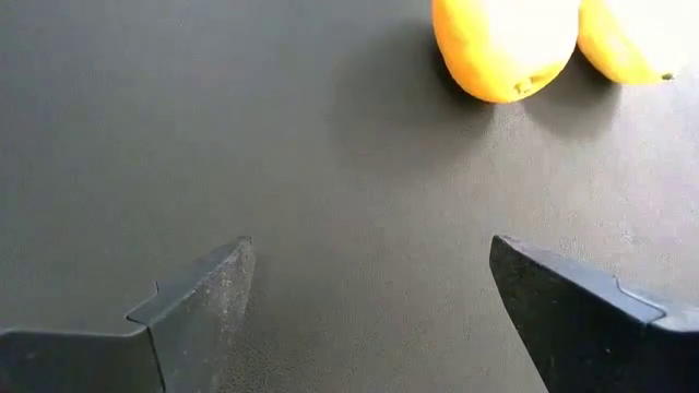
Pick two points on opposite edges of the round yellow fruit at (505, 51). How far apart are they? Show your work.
Physical size ≈ 5.5 cm
Endpoints: (440, 51), (572, 51)
Apparent size = 572 - 440 = 132 px
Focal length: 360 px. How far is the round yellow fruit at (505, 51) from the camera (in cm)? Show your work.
Distance = focal length · physical size / apparent size = 360 · 5.5 / 132 = 15.0 cm
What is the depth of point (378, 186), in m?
0.157
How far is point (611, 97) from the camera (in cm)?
20.8
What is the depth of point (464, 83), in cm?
16.6
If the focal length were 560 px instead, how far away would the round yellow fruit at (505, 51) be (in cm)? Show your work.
Distance = focal length · physical size / apparent size = 560 · 5.5 / 132 = 23.3 cm
